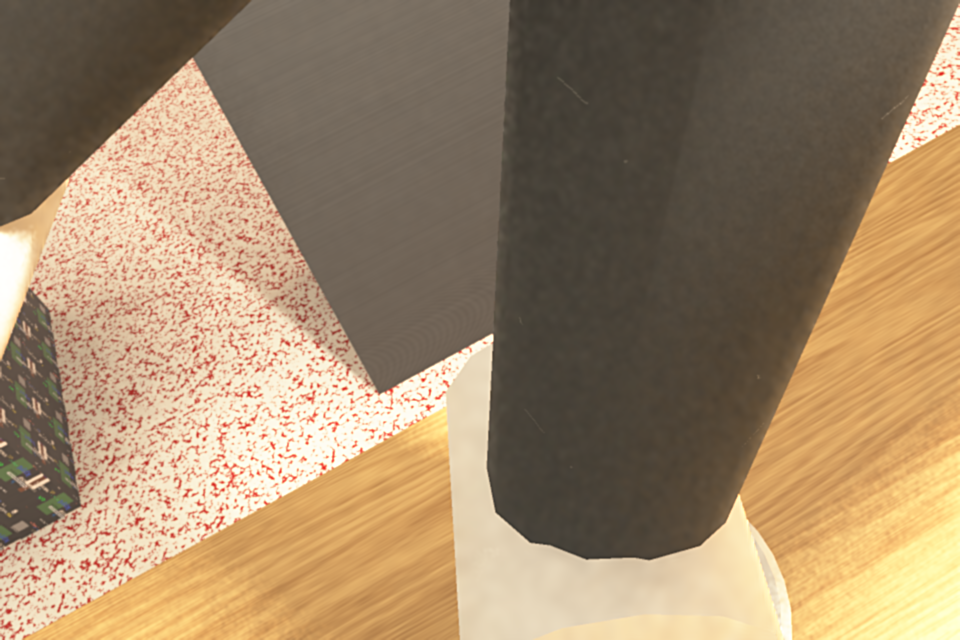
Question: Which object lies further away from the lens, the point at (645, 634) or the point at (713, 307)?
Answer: The point at (645, 634)

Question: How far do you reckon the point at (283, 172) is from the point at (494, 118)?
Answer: 27.7 cm

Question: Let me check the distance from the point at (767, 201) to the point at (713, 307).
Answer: 2.9 cm

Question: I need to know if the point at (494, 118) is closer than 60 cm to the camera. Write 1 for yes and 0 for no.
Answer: 0

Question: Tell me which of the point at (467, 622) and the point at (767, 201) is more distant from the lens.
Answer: The point at (467, 622)

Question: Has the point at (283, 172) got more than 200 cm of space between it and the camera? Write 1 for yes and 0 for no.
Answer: 0

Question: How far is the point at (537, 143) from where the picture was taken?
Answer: 18.0 cm

